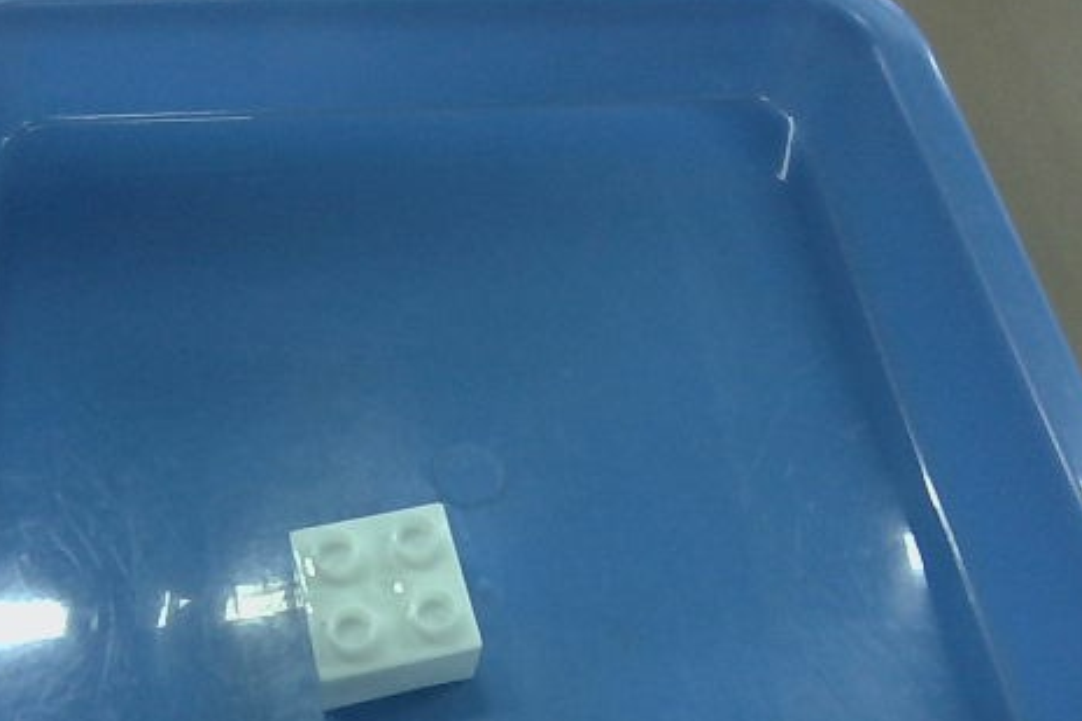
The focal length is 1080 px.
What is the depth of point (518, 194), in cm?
28.7
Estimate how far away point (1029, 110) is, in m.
0.32
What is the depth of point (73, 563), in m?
0.23
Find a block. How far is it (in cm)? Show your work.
Location: (383, 593)
Opposite edges: (371, 517), (405, 689)
Size in the image = √((405 − 371)² + (689 − 517)²) = 175 px
True size ≈ 3.5 cm
Distance = focal length × true size / size in the image = 1080 × 3.5 / 175 = 21.6 cm
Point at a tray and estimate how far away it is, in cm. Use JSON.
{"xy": [623, 260], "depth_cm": 27.9}
